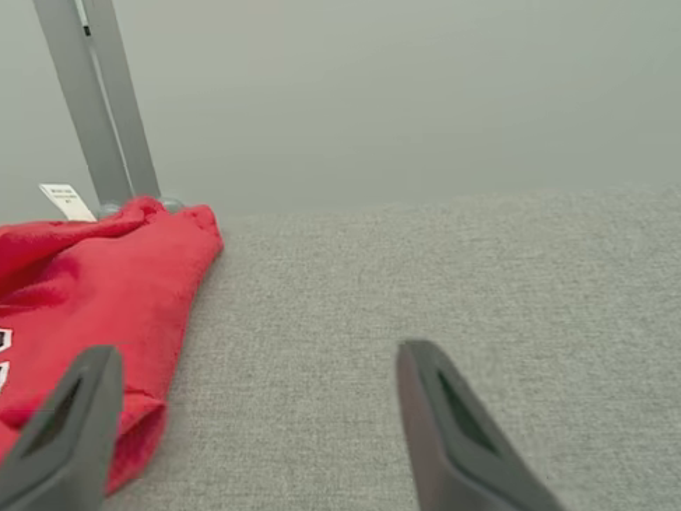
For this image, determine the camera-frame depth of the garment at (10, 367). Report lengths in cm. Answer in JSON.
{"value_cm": 25.1}
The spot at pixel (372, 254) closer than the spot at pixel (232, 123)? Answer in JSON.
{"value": true}
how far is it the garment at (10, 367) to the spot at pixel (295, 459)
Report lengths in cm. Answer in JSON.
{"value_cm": 11.7}
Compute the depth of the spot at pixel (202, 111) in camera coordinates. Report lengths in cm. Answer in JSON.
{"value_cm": 70.8}
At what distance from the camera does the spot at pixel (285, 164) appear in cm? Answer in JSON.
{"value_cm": 73.9}
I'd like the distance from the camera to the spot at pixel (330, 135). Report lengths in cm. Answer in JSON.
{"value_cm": 72.4}
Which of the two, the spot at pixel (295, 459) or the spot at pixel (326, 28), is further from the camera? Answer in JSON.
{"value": "spot at pixel (326, 28)"}
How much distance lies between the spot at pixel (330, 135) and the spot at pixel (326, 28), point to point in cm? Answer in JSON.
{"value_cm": 10.5}
